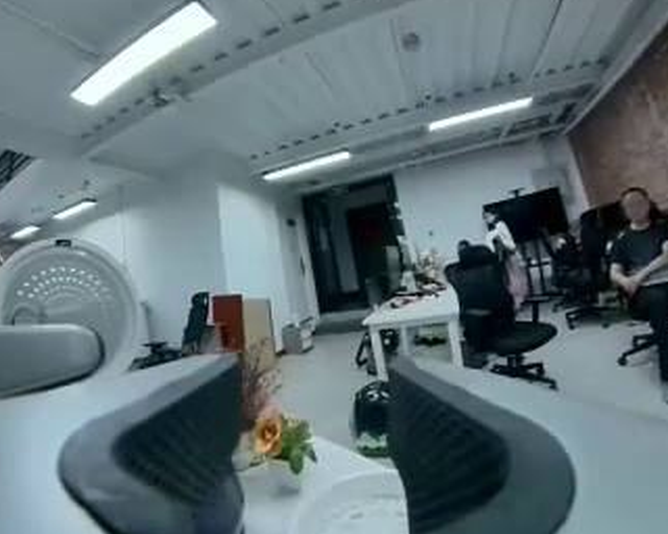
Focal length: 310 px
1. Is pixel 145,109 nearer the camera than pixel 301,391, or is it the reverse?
It looks like pixel 145,109 is nearer.
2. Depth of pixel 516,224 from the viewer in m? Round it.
I'd say 4.3 m.
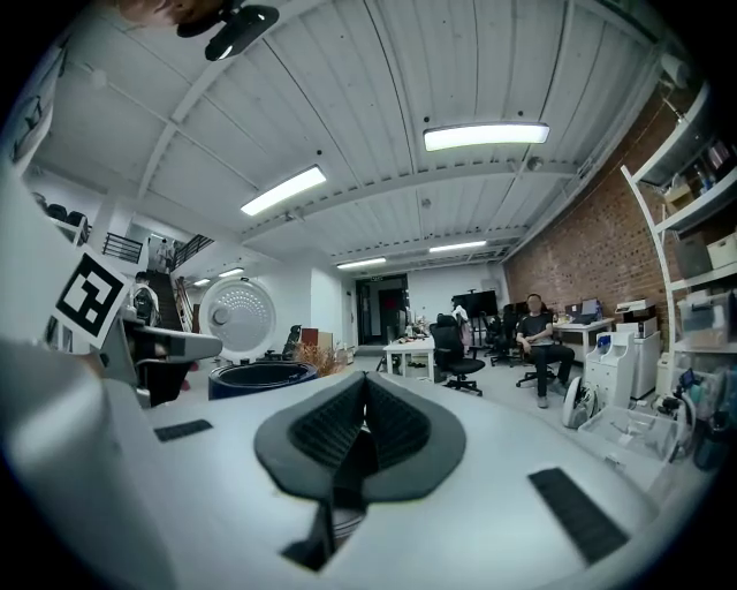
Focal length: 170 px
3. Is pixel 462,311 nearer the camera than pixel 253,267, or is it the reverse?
It looks like pixel 462,311 is nearer.
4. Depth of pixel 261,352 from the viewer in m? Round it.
I'd say 0.5 m.
